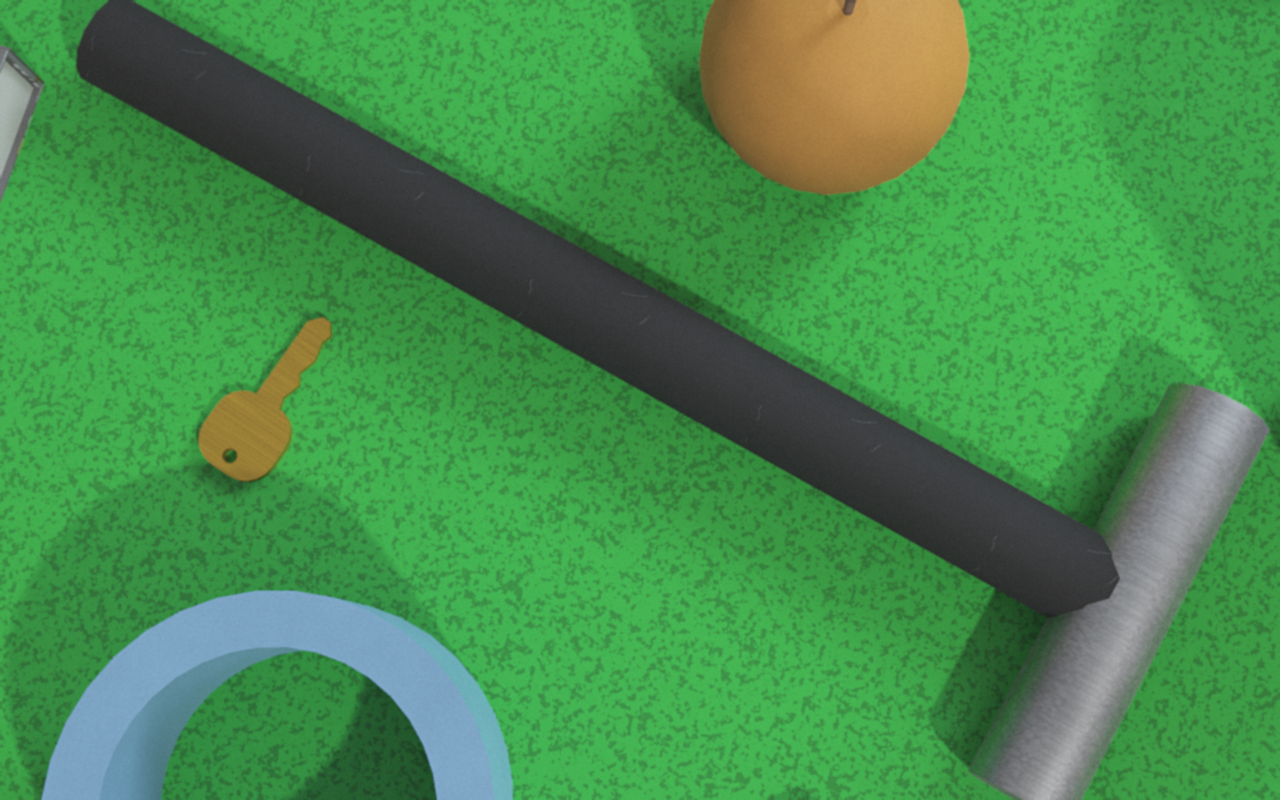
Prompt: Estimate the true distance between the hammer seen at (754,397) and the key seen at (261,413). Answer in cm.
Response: 12.8 centimeters

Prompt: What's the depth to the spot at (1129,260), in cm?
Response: 42.8 centimeters

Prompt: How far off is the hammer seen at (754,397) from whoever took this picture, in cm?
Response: 39.7 centimeters

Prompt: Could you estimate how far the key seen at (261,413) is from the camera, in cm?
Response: 41.9 centimeters

